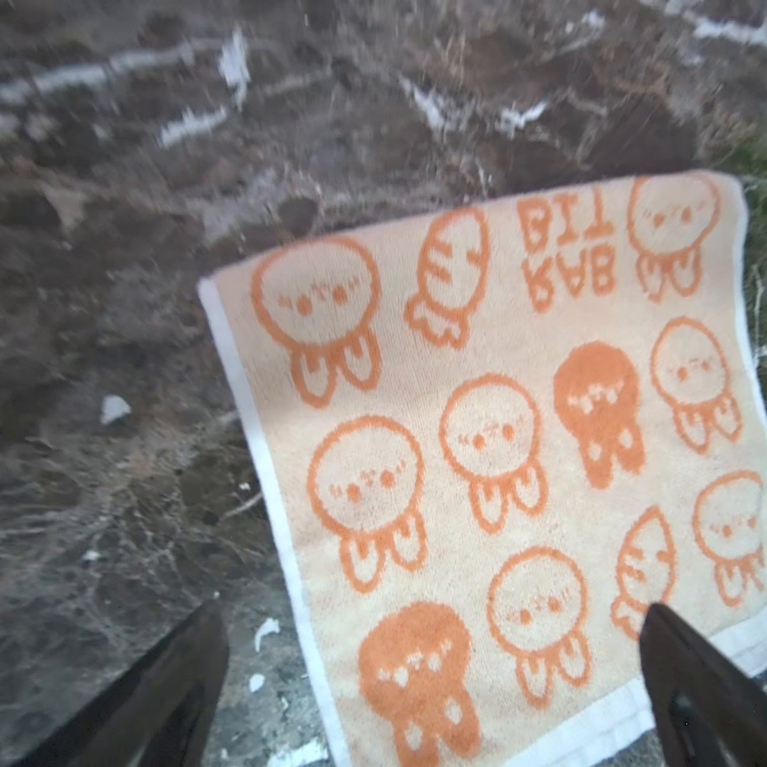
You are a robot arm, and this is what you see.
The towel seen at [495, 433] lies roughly 11.1cm from the fingertips.
